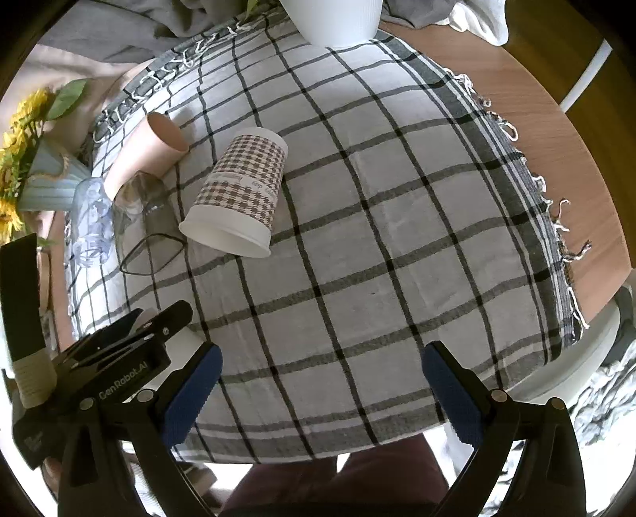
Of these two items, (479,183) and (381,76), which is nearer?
(479,183)

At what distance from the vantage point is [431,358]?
93 millimetres

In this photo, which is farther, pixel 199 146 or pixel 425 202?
pixel 199 146

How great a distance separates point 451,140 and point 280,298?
0.703 ft

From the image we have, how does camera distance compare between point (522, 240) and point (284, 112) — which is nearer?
point (522, 240)

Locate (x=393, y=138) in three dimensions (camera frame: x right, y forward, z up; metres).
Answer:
(0.066, 0.194, 0.125)

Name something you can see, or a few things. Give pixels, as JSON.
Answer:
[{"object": "pale blue ribbed vase", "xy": [43, 183]}, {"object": "bare wooden tabletop", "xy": [563, 131]}]

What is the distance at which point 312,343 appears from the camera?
191mm

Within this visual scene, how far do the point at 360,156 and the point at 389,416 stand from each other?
8.84 inches

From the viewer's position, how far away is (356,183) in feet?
0.646

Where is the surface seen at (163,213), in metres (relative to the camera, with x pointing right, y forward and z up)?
(-0.154, 0.198, 0.059)

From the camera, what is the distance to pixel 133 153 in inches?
7.16

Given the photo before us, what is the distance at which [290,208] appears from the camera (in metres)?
0.206

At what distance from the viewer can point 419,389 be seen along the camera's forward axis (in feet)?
0.560

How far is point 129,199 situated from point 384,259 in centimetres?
25.3

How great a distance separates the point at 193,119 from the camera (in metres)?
0.248

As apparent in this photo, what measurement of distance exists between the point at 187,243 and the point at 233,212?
112 millimetres

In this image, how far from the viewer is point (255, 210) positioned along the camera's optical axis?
15.8 centimetres
